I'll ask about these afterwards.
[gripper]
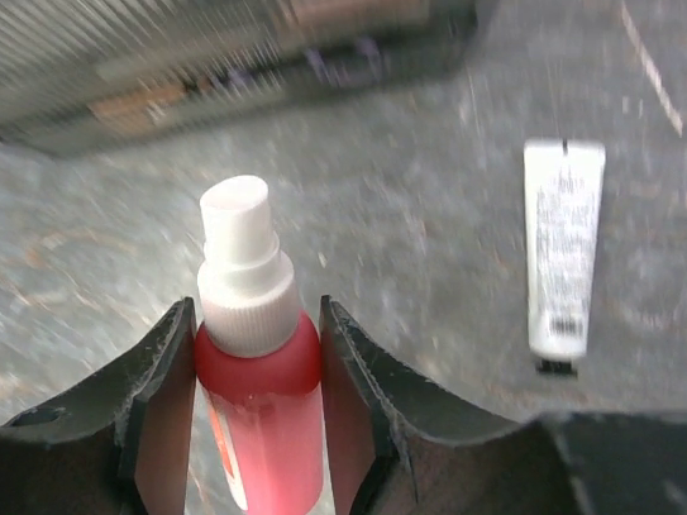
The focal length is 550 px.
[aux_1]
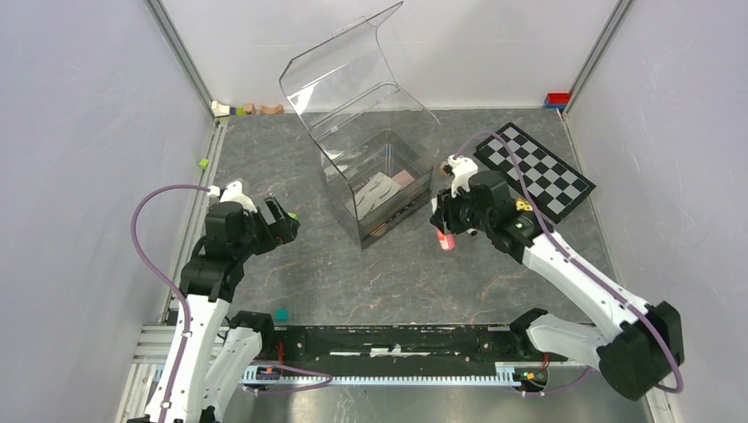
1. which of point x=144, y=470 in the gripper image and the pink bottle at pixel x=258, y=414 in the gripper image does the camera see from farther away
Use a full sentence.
Of point x=144, y=470 in the gripper image and the pink bottle at pixel x=258, y=414 in the gripper image, the one with the larger depth is the pink bottle at pixel x=258, y=414 in the gripper image.
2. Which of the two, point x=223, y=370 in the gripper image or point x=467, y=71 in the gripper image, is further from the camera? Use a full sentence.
From the camera's viewpoint, the farther of point x=223, y=370 in the gripper image and point x=467, y=71 in the gripper image is point x=467, y=71 in the gripper image.
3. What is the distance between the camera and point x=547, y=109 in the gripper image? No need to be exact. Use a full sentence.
The camera sees point x=547, y=109 in the gripper image at a depth of 294mm.
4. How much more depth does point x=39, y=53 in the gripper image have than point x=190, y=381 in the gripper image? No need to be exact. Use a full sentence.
Relative to the camera, point x=39, y=53 in the gripper image is deeper than point x=190, y=381 in the gripper image by 74mm.
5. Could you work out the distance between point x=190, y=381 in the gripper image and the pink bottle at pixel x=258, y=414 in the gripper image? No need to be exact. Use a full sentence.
A straight line from point x=190, y=381 in the gripper image to the pink bottle at pixel x=258, y=414 in the gripper image would be 22mm long.
